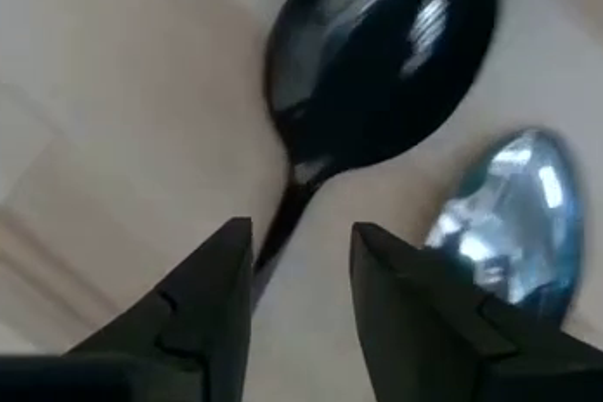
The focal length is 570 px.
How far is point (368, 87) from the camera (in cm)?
10.9
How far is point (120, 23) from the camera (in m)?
0.110
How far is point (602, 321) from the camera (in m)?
0.132
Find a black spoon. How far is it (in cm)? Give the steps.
Position in the image: (383, 25)
Edges: (277, 18), (407, 148)
Span in pixels = sqrt((407 - 277)^2 + (148 - 18)^2) = 184 px
Physical span: about 3.7 cm
Depth = focal length * physical span / span in pixels = 570 * 3.7 / 184 = 11.5 cm
